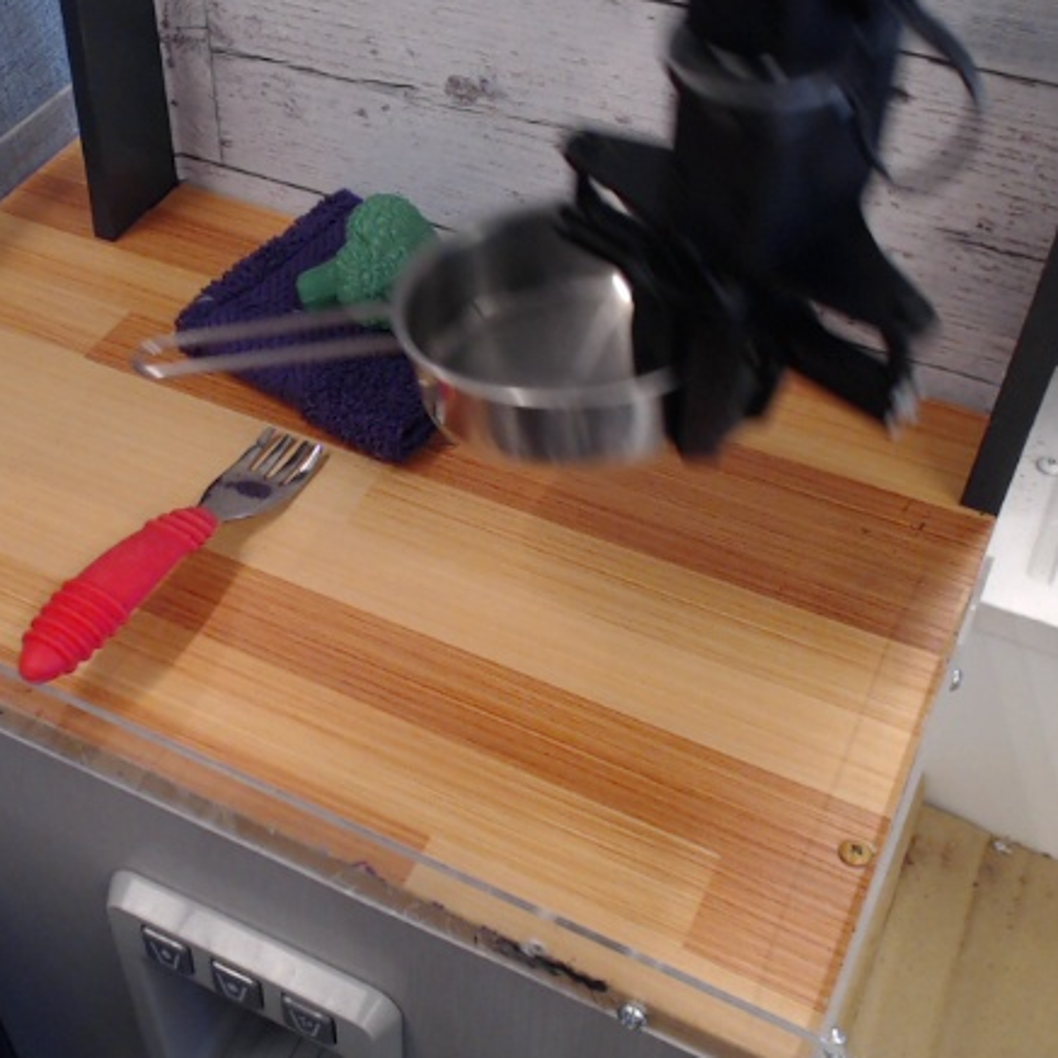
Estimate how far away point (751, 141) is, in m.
0.313
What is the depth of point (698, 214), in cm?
33.6
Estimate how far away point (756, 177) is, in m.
0.317
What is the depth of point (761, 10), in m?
0.293
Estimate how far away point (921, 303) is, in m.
0.322
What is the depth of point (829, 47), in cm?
30.2
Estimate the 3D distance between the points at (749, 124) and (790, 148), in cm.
1.1
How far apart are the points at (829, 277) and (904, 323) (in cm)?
2.1
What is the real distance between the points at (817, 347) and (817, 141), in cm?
4.8
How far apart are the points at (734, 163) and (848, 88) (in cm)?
2.8
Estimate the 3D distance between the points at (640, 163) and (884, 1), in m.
0.080
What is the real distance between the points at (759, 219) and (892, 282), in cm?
3.4
